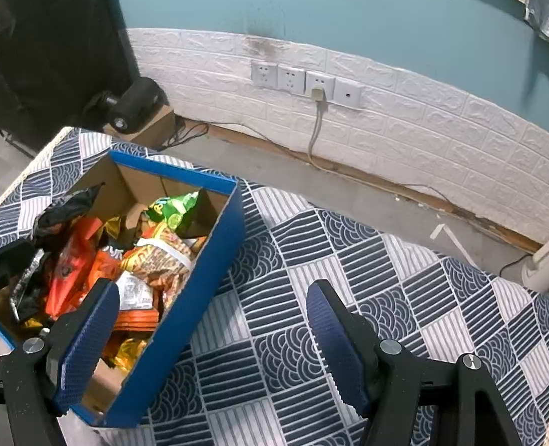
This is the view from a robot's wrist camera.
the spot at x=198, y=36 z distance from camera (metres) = 0.818
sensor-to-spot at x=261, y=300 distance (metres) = 0.377
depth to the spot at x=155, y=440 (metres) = 0.270
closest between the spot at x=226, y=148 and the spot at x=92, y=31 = spot at x=92, y=31
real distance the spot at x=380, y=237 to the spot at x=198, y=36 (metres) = 0.809
